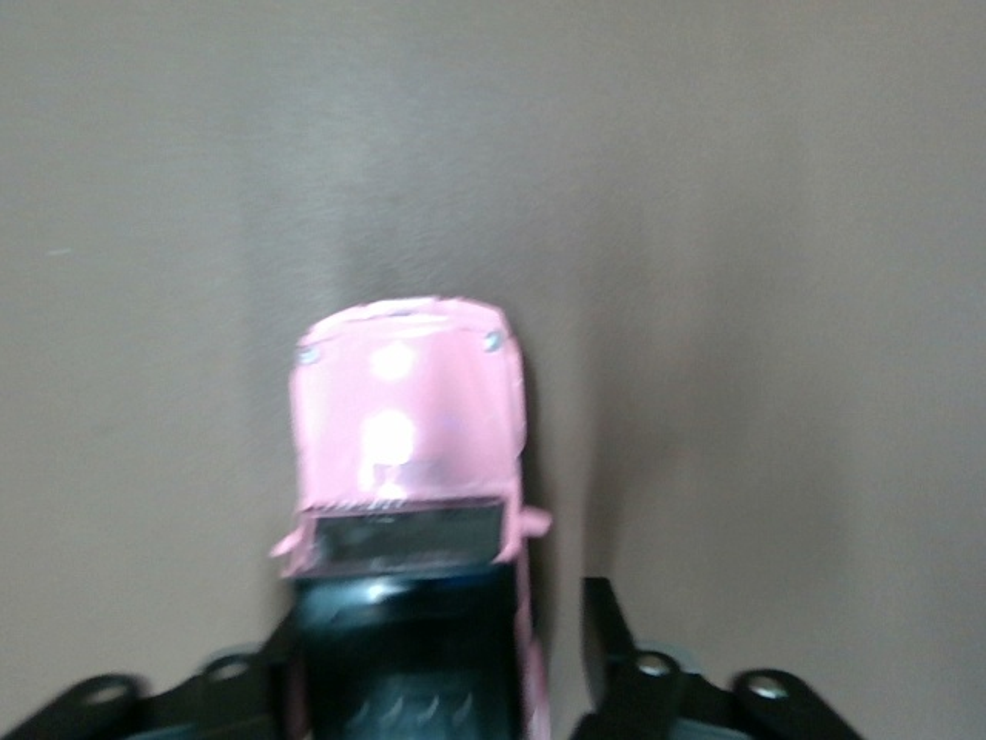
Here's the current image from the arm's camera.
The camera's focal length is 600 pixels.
- shift to point the gripper at the pink jeep toy at (405, 548): 0.7 cm left, 3.4 cm up
